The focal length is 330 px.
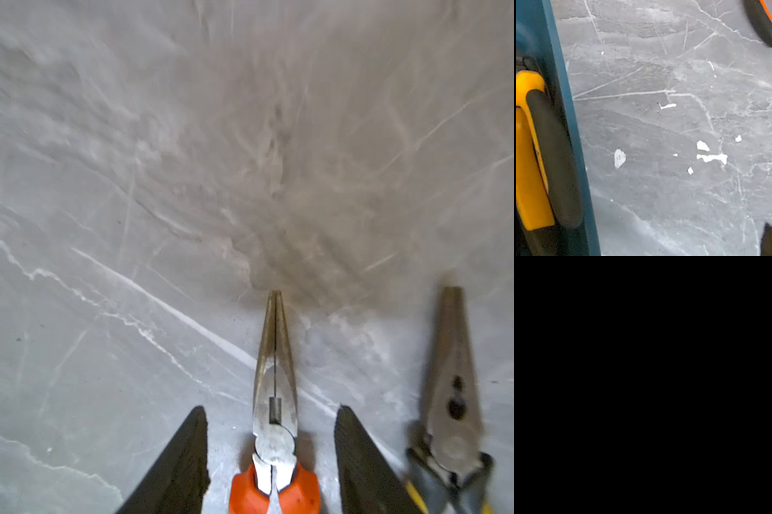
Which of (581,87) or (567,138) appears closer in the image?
(567,138)

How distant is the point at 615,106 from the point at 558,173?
0.105 metres

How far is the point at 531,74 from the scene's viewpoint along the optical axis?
213 mm

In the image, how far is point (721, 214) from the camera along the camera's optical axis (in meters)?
0.261

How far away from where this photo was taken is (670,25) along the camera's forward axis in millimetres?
301

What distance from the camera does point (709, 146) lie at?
0.274 m

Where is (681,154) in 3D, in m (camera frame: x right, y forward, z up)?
(0.027, 0.268, -0.016)

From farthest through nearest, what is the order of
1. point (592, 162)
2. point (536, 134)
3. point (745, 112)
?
1. point (745, 112)
2. point (592, 162)
3. point (536, 134)

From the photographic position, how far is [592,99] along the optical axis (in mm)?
266

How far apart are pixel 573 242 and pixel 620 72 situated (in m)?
0.130

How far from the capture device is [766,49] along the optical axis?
0.311 meters

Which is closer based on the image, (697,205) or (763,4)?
(697,205)

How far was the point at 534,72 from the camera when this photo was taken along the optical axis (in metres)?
0.216

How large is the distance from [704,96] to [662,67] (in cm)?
4.0

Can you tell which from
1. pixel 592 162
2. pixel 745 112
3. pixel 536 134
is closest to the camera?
pixel 536 134

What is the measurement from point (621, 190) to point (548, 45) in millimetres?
110

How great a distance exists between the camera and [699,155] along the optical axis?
0.887 ft

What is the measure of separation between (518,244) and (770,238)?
15.6cm

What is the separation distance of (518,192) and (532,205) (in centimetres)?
1.2

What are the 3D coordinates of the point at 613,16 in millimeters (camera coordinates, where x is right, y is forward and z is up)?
(-28, 293, 97)

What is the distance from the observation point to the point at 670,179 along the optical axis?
0.261 meters

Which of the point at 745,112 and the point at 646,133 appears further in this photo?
the point at 745,112

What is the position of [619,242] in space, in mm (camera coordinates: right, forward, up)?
(-18, 242, -69)
